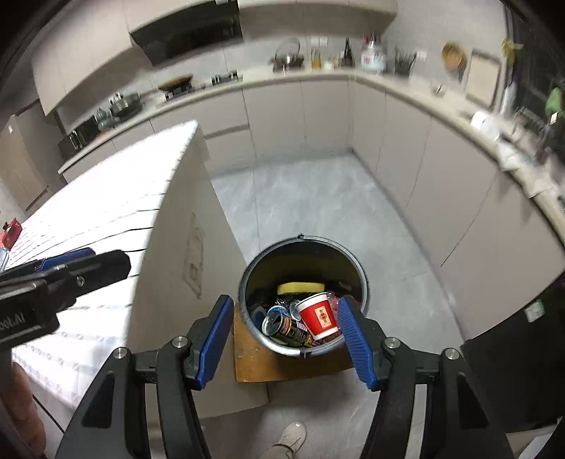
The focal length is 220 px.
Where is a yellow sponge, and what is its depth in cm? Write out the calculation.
Position in the image: (300, 287)
Edge pixels: (277, 289), (324, 286)
Size in the image = √((324 − 277)² + (289 − 286)²) = 47 px
True size ≈ 11.2 cm
Distance = focal length × true size / size in the image = 220 × 11.2 / 47 = 52.4 cm
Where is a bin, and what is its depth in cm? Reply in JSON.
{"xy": [358, 272], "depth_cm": 38.9}
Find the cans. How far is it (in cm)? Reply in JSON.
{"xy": [283, 327], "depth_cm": 38.2}
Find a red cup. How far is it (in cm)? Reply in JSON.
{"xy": [319, 316], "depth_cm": 38.7}
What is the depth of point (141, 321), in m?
0.192
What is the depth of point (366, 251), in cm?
117.8
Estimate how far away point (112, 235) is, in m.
0.243
